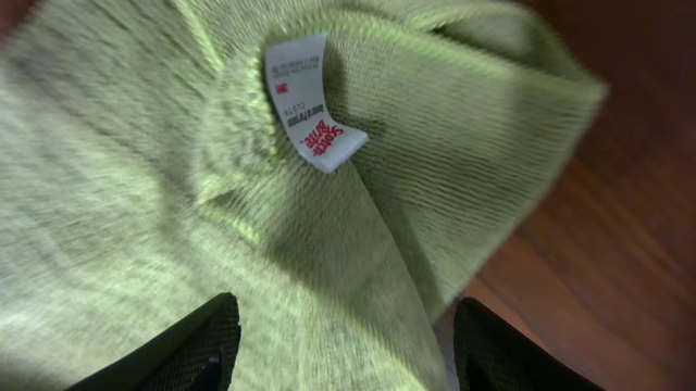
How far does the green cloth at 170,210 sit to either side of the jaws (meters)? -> 0.064 to the left
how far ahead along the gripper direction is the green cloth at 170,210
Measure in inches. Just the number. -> 1.7
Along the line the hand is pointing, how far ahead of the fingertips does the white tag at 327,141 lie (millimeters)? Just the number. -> 39
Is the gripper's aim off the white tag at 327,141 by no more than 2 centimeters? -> No.
